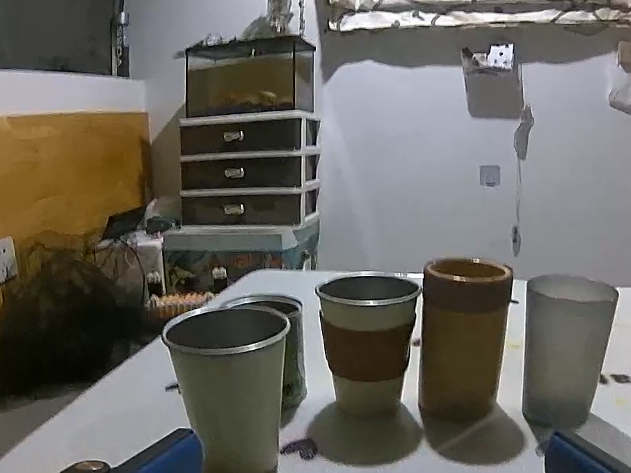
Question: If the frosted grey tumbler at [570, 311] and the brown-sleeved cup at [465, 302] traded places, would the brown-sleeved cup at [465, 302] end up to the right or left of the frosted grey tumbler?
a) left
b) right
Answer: b

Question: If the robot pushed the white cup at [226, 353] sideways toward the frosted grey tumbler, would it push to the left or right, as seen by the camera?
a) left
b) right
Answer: b

